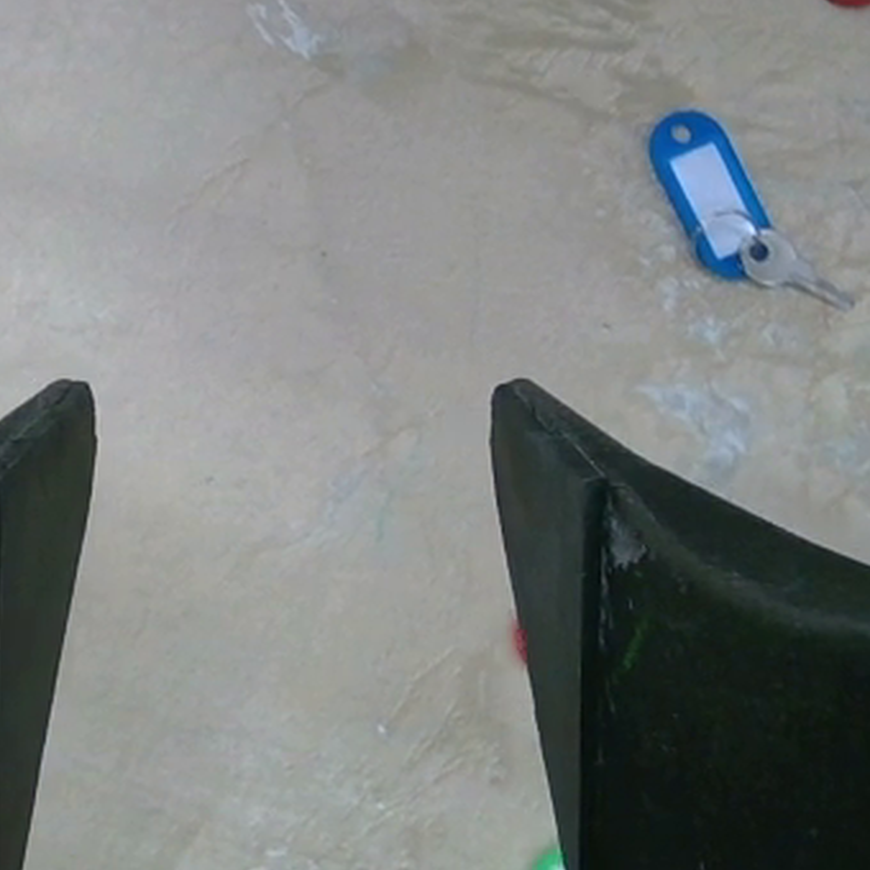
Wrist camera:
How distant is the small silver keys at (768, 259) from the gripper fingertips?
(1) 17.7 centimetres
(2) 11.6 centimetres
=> 1
